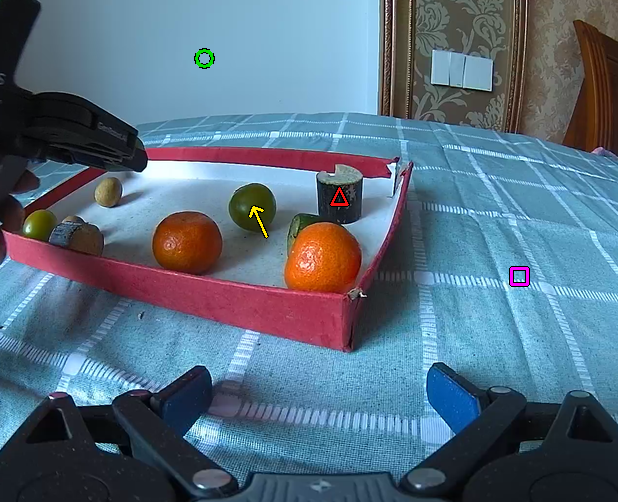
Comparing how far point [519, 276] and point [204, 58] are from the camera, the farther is point [204, 58].
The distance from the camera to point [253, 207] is 254 millimetres.
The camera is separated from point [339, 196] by 262 millimetres.
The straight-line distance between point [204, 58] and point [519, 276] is 857 millimetres.
